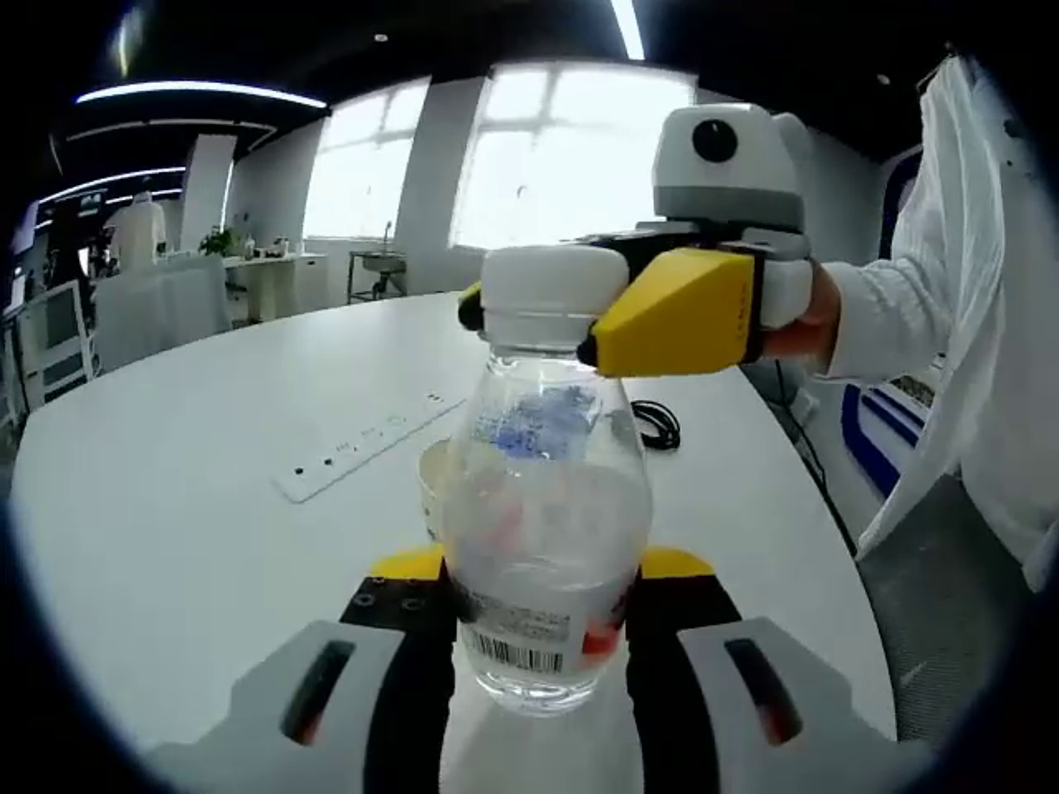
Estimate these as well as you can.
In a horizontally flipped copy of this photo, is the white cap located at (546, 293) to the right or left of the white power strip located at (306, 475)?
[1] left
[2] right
1
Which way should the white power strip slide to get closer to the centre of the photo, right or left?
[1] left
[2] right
2
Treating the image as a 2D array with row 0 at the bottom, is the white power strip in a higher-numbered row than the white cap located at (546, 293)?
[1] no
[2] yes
1
